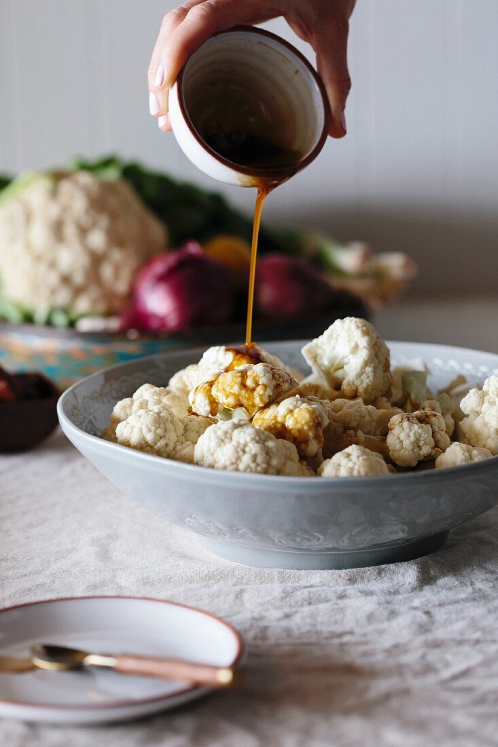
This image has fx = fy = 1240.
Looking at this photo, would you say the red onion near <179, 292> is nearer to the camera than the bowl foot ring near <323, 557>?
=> No
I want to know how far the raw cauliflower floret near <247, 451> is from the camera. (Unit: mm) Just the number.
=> 610
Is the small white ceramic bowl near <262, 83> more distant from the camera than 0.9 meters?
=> No
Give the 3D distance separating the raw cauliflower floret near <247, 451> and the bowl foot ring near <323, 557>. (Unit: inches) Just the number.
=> 3
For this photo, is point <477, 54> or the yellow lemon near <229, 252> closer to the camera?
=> yellow lemon near <229, 252>
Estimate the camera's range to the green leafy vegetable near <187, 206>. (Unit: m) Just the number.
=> 1.28
